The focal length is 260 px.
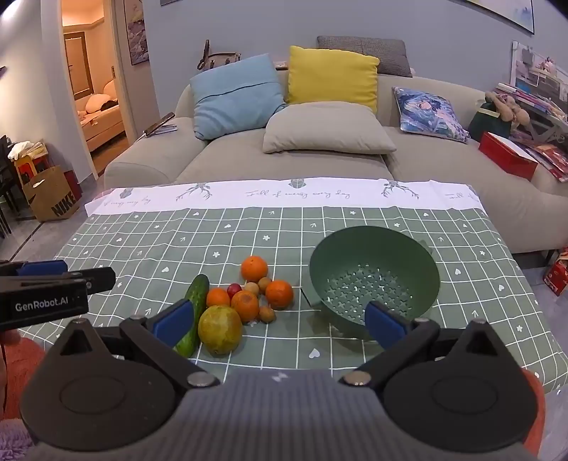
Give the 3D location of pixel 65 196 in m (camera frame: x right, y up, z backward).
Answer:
(-1.652, 0.329, -1.526)

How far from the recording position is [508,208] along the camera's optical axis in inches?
26.96

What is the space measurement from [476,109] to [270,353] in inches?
55.99

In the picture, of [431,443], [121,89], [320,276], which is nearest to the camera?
[431,443]

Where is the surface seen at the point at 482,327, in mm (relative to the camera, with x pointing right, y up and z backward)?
(69, -30, -68)

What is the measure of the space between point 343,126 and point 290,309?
0.69m

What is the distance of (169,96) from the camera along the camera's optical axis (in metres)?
1.44

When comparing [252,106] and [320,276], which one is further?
[252,106]

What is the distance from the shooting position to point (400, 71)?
1109 millimetres

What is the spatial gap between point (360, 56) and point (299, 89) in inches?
14.18

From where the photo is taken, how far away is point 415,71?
1.18 metres

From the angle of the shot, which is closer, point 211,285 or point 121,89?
point 211,285

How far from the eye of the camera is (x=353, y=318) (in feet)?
1.26

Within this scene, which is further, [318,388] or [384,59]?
[384,59]

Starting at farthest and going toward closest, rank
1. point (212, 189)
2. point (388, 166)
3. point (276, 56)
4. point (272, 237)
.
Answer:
point (276, 56) > point (388, 166) > point (212, 189) > point (272, 237)

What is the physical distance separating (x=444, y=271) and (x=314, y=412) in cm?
49.4

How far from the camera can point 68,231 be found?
4.720ft

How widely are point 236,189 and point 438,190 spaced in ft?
1.90

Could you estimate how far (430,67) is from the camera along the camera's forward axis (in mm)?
1139

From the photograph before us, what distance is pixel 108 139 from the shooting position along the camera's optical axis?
2.98 metres

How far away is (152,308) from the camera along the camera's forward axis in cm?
42.1

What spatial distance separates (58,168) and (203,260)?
6.278 ft

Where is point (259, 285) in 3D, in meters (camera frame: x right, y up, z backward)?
(-0.035, -0.075, -0.432)
